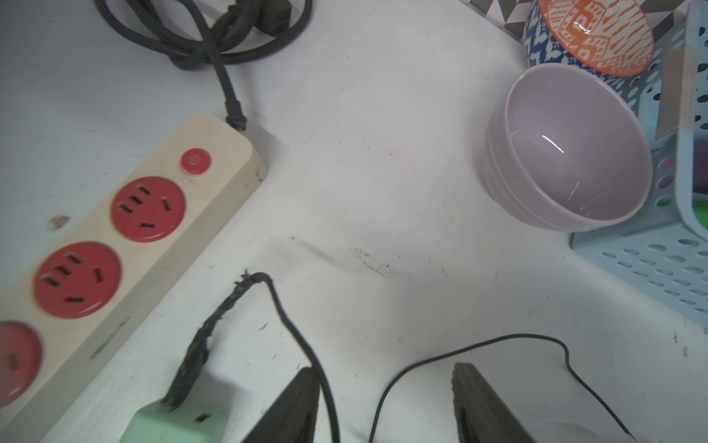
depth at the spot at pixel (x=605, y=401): 0.197 m
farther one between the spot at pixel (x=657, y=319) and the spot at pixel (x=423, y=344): the spot at pixel (x=657, y=319)
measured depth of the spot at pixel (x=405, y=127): 0.229 m
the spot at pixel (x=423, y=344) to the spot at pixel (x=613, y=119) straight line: 0.227 m
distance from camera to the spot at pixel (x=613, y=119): 0.200 m
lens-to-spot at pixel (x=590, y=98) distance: 0.205 m
